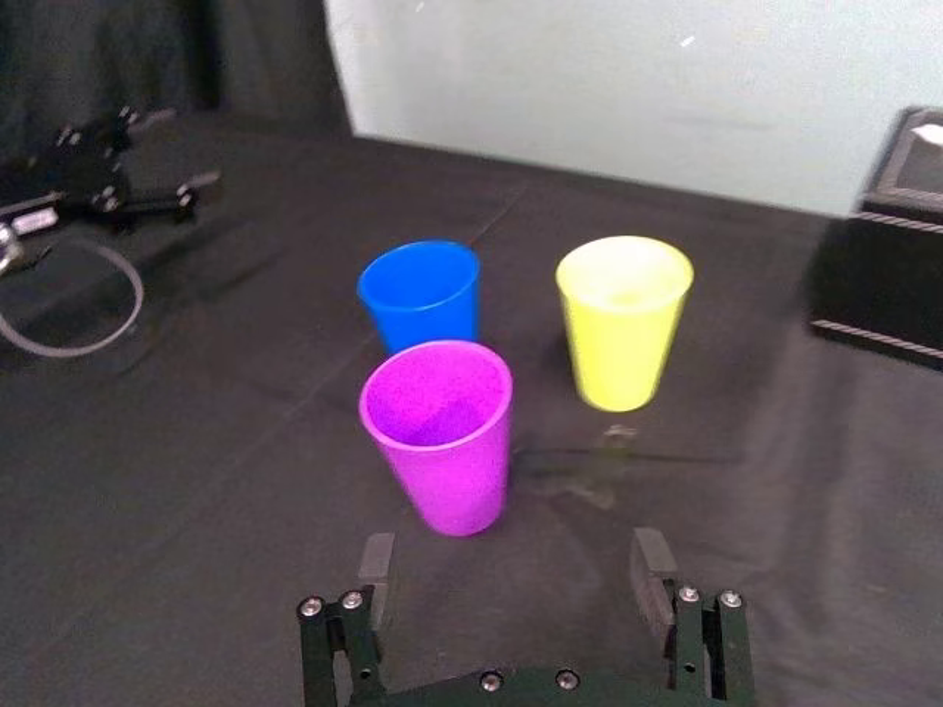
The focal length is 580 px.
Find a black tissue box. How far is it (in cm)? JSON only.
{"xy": [878, 261], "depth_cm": 30.8}
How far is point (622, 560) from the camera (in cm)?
26.8
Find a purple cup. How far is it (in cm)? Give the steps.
Pixel: (436, 404)
Opposite edges: (428, 523), (439, 341)
Span in pixels = √((439 - 428)² + (523 - 341)²) = 182 px
Actual span ≈ 8.8 cm
Depth = focal length × actual span / span in pixels = 580 × 8.8 / 182 = 28.0 cm
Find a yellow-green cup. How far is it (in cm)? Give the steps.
Pixel: (624, 286)
Opposite edges: (583, 398), (636, 237)
Span in pixels = √((636 - 583)² + (398 - 237)²) = 169 px
Actual span ≈ 9.4 cm
Depth = focal length × actual span / span in pixels = 580 × 9.4 / 169 = 32.3 cm
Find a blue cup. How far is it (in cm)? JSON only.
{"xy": [417, 290], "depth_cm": 35.3}
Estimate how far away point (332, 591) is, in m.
0.274
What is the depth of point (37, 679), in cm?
26.0
